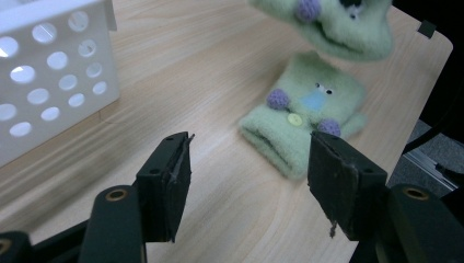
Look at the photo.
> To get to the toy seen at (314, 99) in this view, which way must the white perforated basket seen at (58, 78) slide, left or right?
Right.
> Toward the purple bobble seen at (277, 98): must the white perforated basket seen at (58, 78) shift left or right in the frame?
Right.
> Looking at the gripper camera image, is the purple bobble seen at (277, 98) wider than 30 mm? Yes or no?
No.
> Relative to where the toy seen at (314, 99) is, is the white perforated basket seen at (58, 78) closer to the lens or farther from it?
Closer.
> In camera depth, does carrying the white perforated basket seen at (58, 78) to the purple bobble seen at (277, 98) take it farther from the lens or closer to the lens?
Farther.
